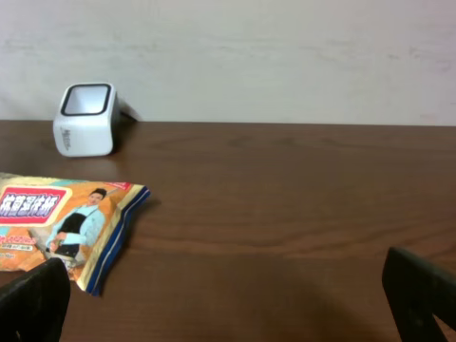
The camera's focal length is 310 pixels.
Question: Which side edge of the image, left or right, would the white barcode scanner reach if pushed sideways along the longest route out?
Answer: right

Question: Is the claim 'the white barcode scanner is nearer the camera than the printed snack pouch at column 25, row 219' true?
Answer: no

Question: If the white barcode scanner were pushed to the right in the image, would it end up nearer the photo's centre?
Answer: yes

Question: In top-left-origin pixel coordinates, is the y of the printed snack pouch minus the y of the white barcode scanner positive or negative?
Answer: positive

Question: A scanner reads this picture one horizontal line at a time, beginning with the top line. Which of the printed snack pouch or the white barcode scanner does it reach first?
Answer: the white barcode scanner

